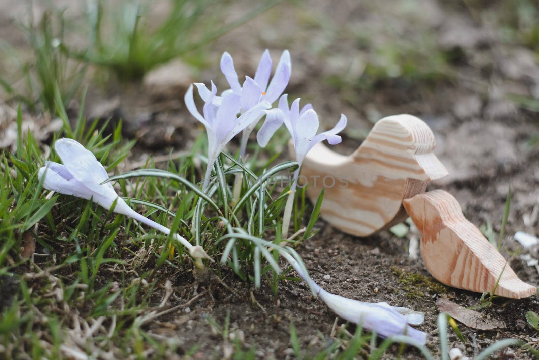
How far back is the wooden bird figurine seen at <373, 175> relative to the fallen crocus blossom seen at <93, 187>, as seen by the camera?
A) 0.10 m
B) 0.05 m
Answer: B) 0.05 m
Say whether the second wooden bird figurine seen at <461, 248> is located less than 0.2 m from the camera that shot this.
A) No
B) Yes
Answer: A) No
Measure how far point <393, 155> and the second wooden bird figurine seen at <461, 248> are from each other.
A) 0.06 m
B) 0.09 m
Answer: A) 0.06 m
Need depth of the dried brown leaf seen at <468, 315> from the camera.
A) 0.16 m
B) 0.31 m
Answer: B) 0.31 m
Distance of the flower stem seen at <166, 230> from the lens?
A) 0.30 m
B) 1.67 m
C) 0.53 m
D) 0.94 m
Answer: A) 0.30 m
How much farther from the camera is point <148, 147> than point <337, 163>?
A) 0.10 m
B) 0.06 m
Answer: B) 0.06 m
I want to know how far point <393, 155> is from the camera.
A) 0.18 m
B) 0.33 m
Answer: B) 0.33 m
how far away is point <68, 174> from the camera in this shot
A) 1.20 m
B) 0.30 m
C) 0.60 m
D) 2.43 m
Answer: B) 0.30 m
